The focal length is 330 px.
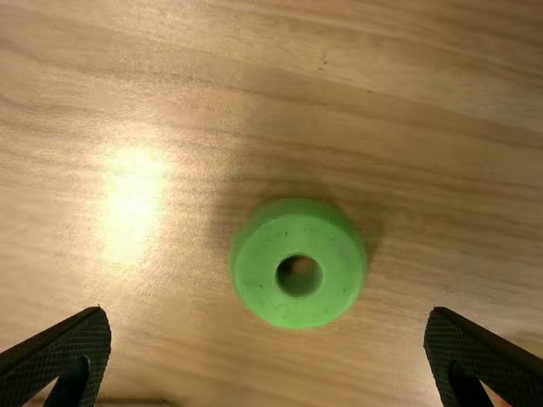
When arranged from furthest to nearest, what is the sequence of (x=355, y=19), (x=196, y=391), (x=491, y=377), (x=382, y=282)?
(x=196, y=391) → (x=382, y=282) → (x=355, y=19) → (x=491, y=377)

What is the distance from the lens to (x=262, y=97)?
12.3 centimetres

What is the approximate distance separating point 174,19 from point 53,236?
10.4cm

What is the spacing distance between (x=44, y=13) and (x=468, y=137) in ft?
0.536

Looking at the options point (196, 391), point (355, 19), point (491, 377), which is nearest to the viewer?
point (491, 377)

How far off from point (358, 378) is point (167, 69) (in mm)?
161

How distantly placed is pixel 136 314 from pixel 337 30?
14.7 cm

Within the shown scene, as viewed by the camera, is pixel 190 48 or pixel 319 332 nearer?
pixel 190 48

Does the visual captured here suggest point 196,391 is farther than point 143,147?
Yes

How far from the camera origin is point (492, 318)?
0.145m

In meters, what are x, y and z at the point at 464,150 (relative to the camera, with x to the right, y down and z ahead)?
(0.076, -0.021, 0.125)

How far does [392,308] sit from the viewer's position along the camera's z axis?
0.479ft

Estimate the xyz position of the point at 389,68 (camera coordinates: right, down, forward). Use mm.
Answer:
(44, -49, 118)

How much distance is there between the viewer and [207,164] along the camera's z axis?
13.2 centimetres

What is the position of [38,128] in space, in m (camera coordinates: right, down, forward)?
(-0.091, -0.031, 0.131)

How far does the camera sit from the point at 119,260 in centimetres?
14.6

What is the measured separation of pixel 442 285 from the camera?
142 millimetres

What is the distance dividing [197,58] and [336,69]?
0.051 metres

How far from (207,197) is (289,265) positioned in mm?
44

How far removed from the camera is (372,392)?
0.160 m

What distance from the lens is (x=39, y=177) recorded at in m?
0.137

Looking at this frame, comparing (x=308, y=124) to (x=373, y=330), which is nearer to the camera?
(x=308, y=124)

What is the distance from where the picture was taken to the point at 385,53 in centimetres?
11.7
